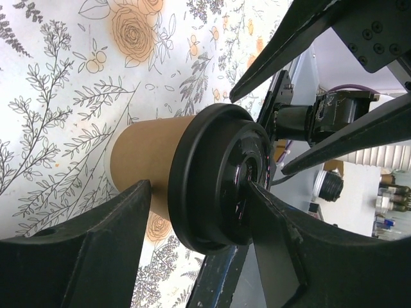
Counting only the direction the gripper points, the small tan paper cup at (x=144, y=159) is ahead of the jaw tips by 18 millimeters.
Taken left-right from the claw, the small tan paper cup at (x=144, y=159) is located 34 millimeters left.
